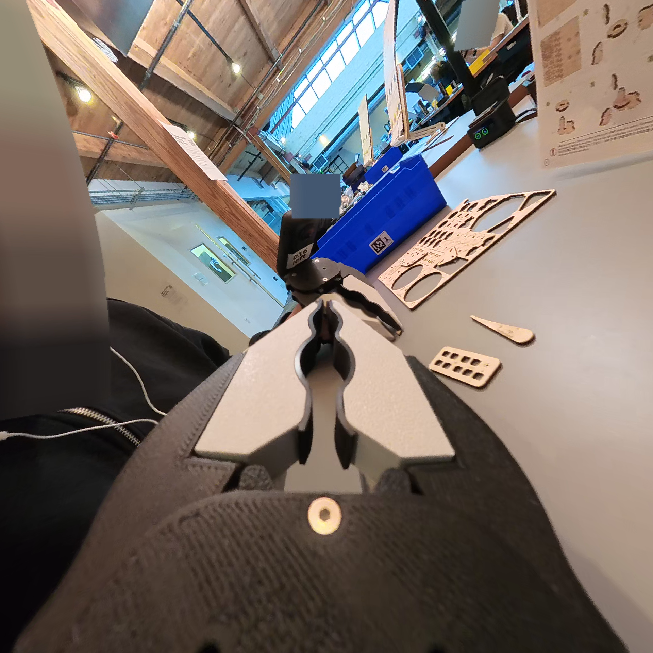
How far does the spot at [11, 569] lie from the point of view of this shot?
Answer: roughly 179 millimeters
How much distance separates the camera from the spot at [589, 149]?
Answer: roughly 255 millimeters
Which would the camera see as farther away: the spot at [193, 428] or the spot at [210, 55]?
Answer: the spot at [210, 55]
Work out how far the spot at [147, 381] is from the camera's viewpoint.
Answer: roughly 327 millimeters
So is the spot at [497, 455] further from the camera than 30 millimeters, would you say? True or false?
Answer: true
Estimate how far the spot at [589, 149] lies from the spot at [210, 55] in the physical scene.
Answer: roughly 5430 millimeters
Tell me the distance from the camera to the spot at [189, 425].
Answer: roughly 70 millimeters
